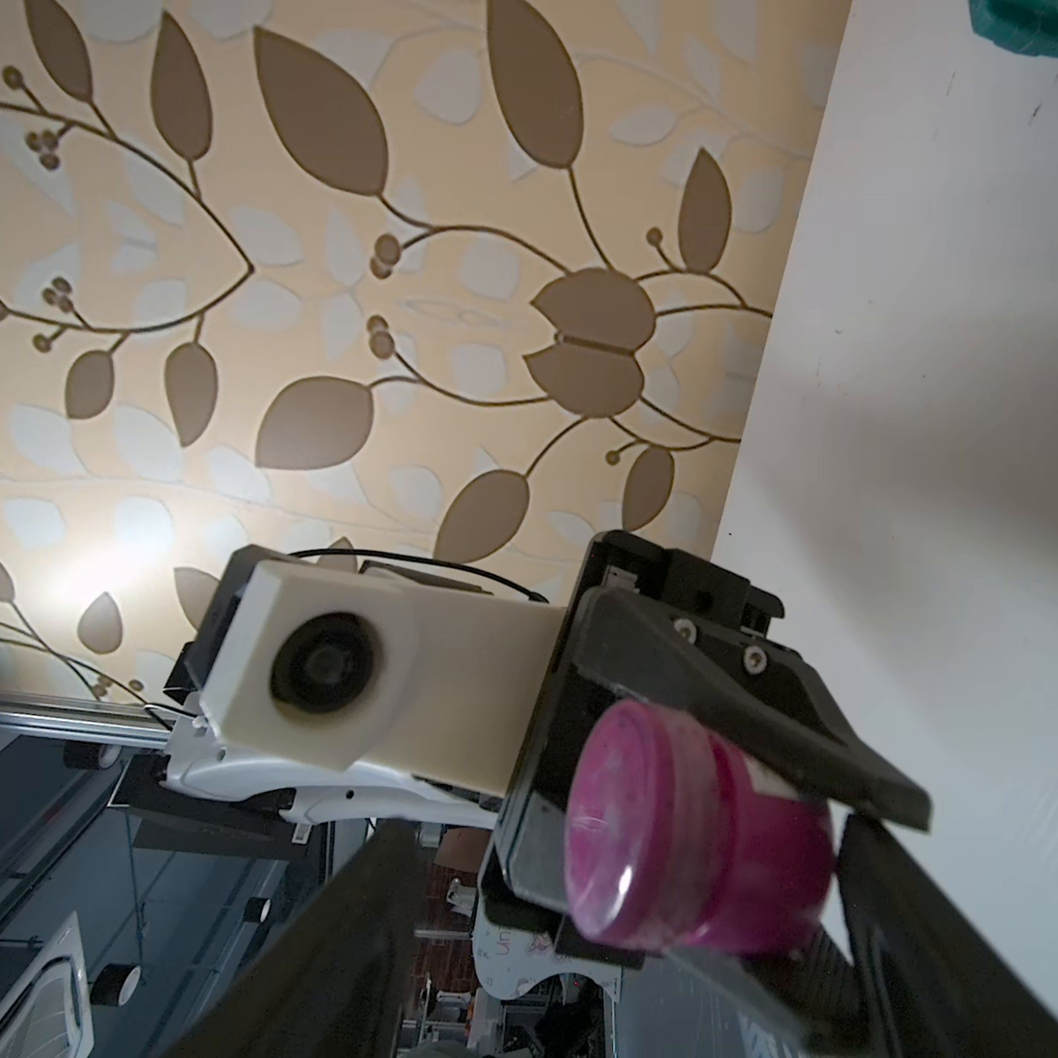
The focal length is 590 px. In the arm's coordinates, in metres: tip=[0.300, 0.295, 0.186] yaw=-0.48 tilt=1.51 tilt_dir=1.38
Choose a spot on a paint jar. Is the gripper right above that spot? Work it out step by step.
Paint jar: at (769, 847)
Spot straight below the gripper: (619, 858)
Error right in the picture ≈ 0.010 m
Error up in the picture ≈ 0.000 m
Picture right, in the arm's axes = (cos(yaw), sin(yaw)) = (cos(-0.48), sin(-0.48)) = (0.887, -0.462)
Picture up, in the arm's axes = (-sin(yaw), cos(yaw)) = (0.462, 0.887)
Move = error right × picture right + error up × picture up = 0.010 × (0.887, -0.462) + 0.000 × (0.462, 0.887) = (0.009, -0.005) m
New position = tip + move = (0.300, 0.295) + (0.009, -0.005) = (0.309, 0.290) m
Distance to move = √(0.009² + (-0.005)²) = 0.010 m
Lined up (within 0.02 m)? 0.010 < 0.02, so yes
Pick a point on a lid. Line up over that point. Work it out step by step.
Lid: at (617, 825)
Spot straight below the gripper: (619, 858)
Error right in the picture ≈ 0.003 m
Error up in the picture ≈ 0.003 m
Picture right, in the arm's axes = (cos(yaw), sin(yaw)) = (cos(-0.48), sin(-0.48)) = (0.887, -0.462)
Picture up, in the arm's axes = (-sin(yaw), cos(yaw)) = (0.462, 0.887)
Move = error right × picture right + error up × picture up = 0.003 × (0.887, -0.462) + 0.003 × (0.462, 0.887) = (0.004, 0.001) m
New position = tip + move = (0.300, 0.295) + (0.004, 0.001) = (0.304, 0.296) m
Distance to move = √(0.004² + 0.001²) = 0.004 m
Lined up already (within 0.02 m)? 0.004 < 0.02, so yes
